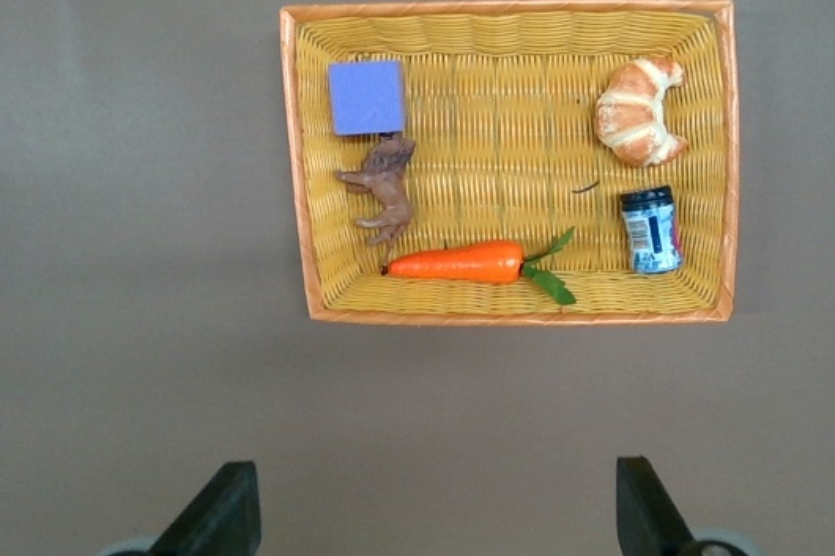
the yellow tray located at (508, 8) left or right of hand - right
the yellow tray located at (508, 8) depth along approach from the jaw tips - 37.4 cm
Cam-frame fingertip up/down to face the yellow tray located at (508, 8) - up
